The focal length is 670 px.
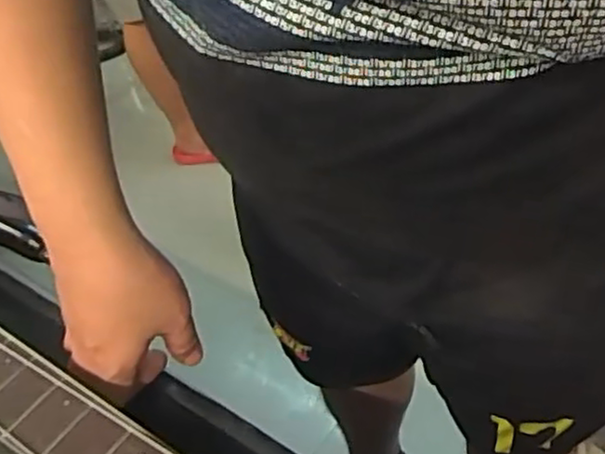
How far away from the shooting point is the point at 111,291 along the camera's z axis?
1.498 ft

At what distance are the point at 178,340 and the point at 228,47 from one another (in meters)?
0.273

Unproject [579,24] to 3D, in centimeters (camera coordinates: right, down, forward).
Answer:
(8.5, -6.1, 19.8)

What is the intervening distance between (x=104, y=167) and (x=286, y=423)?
98.8cm

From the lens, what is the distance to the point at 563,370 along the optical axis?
0.503 m

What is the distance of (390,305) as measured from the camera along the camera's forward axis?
514mm

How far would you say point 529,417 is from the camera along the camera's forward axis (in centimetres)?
56.7

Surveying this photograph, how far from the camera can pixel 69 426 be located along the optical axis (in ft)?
1.443

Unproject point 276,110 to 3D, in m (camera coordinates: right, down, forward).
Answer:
(-0.010, -0.053, 0.314)

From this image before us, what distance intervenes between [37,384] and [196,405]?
0.112m

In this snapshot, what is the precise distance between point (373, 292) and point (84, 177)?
0.709 ft

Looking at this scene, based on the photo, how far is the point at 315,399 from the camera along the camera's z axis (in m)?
1.357

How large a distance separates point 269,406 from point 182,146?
93.1 centimetres

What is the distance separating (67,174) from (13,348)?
0.150m

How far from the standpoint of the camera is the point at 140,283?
1.512 ft

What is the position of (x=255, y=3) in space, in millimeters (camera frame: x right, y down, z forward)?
(-16, -85, 267)

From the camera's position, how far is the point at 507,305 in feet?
1.503

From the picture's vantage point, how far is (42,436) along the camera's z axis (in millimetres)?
438
